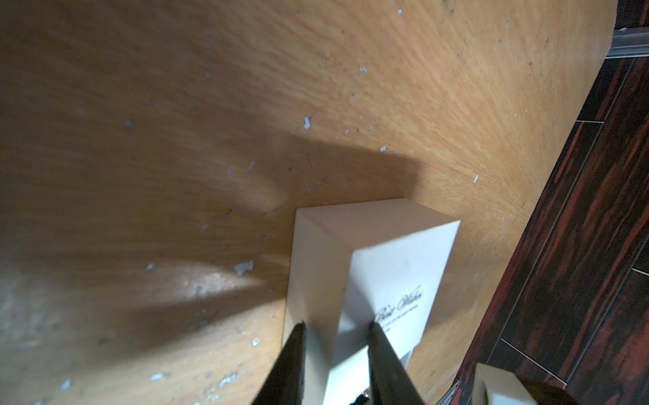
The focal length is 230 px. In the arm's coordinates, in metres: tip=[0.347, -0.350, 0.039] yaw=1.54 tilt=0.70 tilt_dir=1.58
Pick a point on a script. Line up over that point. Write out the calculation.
Script: pixel (400, 306)
Spot straight below the gripper: (328, 330)
Error right in the image ~ 0.028 m
Error up in the image ~ 0.006 m
Image right, in the arm's axes = (cos(yaw), sin(yaw)) = (cos(1.54), sin(1.54)) = (0.031, 1.000)
Image up, in the arm's axes = (-sin(yaw), cos(yaw)) = (-1.000, 0.031)
Move = error right * image right + error up * image up = 0.028 * (0.031, 1.000) + 0.006 * (-1.000, 0.031) = (-0.005, 0.028) m
Goal = tip + move = (0.347, -0.350) + (-0.005, 0.028) = (0.342, -0.322) m
Length of the move = sqrt((-0.005)**2 + 0.028**2) = 0.028 m
Lined up before moving (within 0.02 m)? 0.028 >= 0.02, so no
